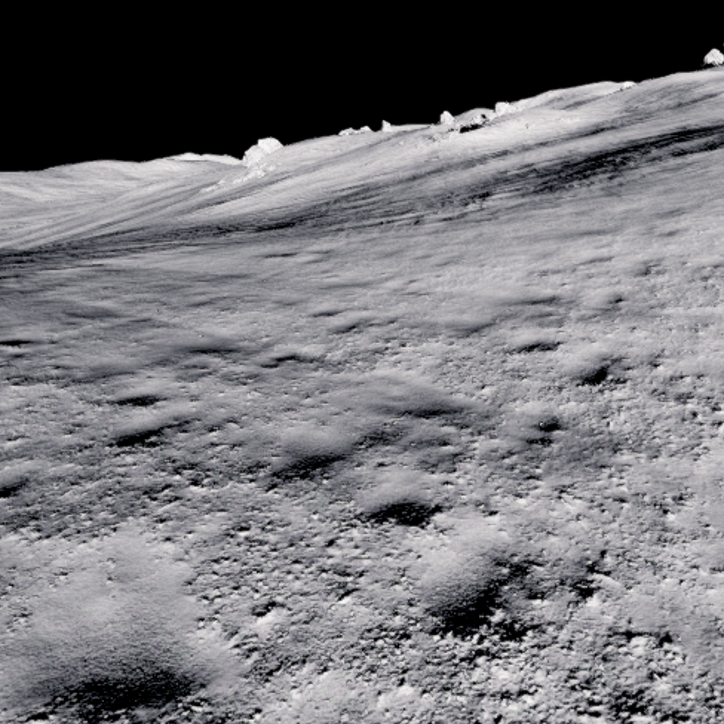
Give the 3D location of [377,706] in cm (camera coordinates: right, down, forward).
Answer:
(9, 206, 280)

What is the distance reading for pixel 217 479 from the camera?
4730mm

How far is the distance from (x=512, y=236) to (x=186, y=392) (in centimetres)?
968

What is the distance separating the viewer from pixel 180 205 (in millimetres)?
54634

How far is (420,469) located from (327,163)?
49.0 meters

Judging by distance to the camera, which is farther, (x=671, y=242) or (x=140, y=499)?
(x=671, y=242)

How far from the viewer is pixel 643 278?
9065mm

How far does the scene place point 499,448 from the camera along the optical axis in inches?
203

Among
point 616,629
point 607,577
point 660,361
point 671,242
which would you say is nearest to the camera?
point 616,629

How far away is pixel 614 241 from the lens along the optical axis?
1093 cm

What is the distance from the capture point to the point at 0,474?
4.90 metres

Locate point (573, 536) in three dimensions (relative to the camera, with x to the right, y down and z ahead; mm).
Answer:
(1758, 1455, 3984)

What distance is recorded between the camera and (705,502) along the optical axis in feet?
14.2

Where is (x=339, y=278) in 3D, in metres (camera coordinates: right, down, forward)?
(-0.59, -2.08, 11.82)

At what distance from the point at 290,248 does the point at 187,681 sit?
1436 centimetres

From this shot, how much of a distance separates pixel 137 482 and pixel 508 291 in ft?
24.5

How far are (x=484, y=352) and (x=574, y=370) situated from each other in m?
1.29

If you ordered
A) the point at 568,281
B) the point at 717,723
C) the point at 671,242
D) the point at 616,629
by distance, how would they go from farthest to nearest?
the point at 671,242 → the point at 568,281 → the point at 616,629 → the point at 717,723

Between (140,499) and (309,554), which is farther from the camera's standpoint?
(140,499)

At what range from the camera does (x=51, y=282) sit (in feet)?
47.2

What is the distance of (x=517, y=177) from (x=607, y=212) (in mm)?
10878

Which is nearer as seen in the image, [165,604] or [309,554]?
[165,604]

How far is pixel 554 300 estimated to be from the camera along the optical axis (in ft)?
29.0
